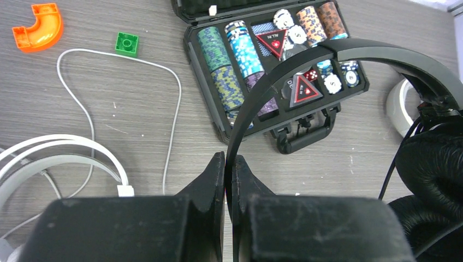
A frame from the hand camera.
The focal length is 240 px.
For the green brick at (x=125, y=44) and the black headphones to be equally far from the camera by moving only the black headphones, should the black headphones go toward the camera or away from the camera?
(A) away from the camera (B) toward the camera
A
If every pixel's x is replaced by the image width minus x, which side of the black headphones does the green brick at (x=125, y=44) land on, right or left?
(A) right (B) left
A
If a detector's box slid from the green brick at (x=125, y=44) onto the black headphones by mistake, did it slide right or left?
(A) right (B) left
A
